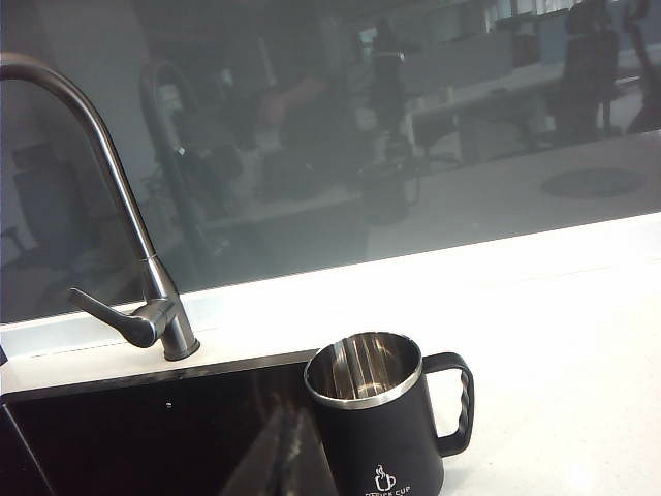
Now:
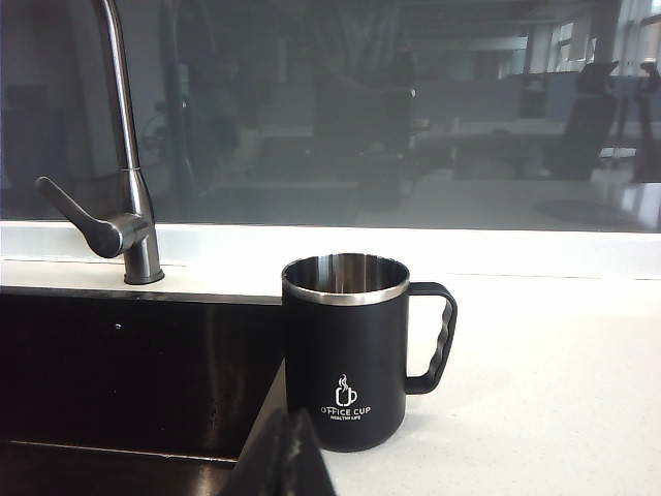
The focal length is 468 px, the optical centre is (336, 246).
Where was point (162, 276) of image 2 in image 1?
[198, 345]
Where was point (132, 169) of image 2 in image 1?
[150, 258]
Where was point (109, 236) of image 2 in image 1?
[143, 328]
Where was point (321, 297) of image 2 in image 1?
[345, 403]
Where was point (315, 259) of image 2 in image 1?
[331, 351]
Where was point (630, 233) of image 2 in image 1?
[638, 215]
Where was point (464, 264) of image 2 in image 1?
[478, 276]
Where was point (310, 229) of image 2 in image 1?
[325, 272]
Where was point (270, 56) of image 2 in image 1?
[252, 120]
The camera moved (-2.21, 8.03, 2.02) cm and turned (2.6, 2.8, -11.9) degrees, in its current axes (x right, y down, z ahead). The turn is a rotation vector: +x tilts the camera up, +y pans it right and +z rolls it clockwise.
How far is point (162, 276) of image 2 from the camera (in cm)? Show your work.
Same point in image 1: (198, 345)
Lens distortion: small
Corrected for the turn = (198, 345) rotated by (-2.6, -2.8, 11.9) degrees = (151, 335)
Parallax in y = 335 - 276 = 59 px
Pixels from centre = 335 - 246 = 89 px
Depth = (focal length · move down - pixels from centre · move ahead) / parallax = (468 · 8.03 - 89 · 2.02) / 59 = (3758.04 - 179.78) / 59 = 3578.26 / 59 = 60.6 cm
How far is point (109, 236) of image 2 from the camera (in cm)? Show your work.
Same point in image 1: (143, 328)
Lens distortion: small
Corrected for the turn = (143, 328) rotated by (-2.6, -2.8, 11.9) degrees = (99, 307)
Parallax in y = 307 - 236 = 71 px
Pixels from centre = 307 - 246 = 61 px
Depth = (focal length · move down - pixels from centre · move ahead) / parallax = (468 · 8.03 - 61 · 2.02) / 71 = (3758.04 - 123.22) / 71 = 3634.82 / 71 = 51.2 cm
